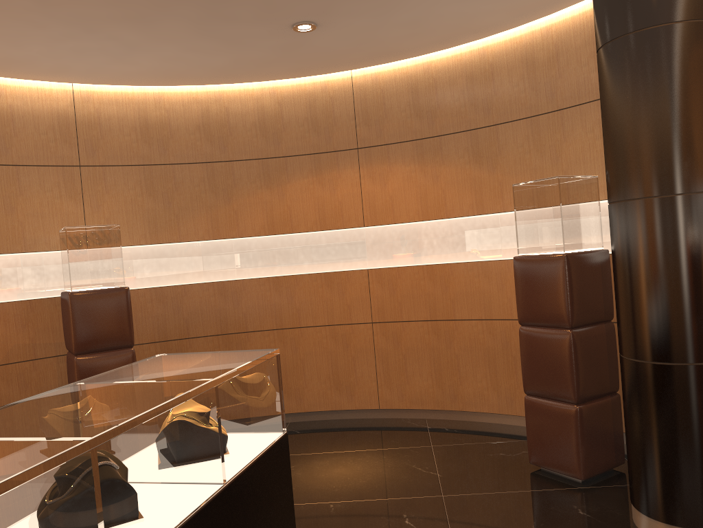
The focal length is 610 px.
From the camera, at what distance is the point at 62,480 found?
1.38 m

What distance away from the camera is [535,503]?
3719 millimetres

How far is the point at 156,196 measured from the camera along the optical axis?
5.74 metres

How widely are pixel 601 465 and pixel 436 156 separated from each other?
288cm

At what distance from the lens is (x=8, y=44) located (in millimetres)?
4361

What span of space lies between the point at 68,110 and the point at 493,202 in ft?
12.6

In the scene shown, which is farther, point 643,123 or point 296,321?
point 296,321

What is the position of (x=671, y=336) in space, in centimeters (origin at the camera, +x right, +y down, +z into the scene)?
(160, 36, 304)

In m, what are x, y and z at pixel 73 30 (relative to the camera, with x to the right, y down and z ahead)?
(-1.92, -1.61, 4.22)

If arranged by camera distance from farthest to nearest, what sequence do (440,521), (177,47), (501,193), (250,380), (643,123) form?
(501,193) > (177,47) > (440,521) > (643,123) > (250,380)

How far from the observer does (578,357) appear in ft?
12.8

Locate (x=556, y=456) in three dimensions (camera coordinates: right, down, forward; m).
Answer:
(1.37, 1.28, 4.06)

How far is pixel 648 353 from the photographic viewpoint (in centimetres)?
312

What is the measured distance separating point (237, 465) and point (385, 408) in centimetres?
373

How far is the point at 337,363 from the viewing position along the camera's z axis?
233 inches

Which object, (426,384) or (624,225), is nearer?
(624,225)

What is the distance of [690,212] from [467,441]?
2.72 metres

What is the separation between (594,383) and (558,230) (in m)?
1.02

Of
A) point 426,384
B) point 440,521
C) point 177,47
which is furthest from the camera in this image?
point 426,384

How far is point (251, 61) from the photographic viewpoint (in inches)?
204

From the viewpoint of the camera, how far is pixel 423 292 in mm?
5635

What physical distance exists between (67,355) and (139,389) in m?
3.31

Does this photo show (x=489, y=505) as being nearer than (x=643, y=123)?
No
